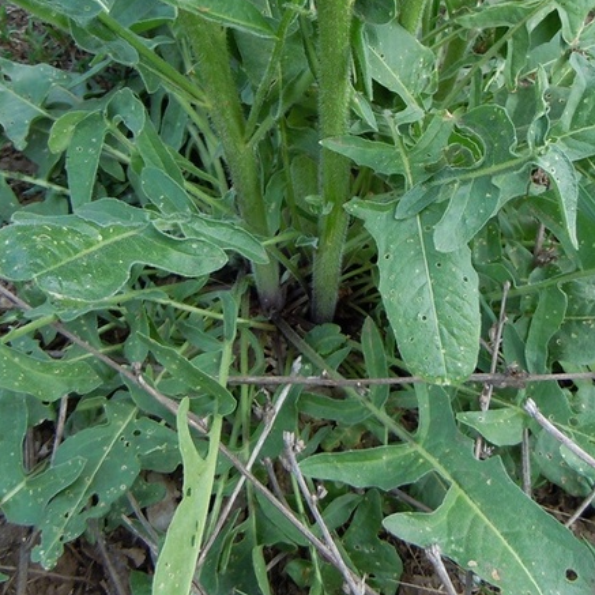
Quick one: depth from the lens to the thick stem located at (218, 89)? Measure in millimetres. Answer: about 544 mm
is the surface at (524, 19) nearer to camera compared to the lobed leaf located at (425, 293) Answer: no
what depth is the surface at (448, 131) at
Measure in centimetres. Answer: about 51.4 cm
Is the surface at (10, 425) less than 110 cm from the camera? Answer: yes
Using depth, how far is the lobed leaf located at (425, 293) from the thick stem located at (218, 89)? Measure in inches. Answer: about 5.9 in
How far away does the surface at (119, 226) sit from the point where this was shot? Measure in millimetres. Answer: about 498 mm
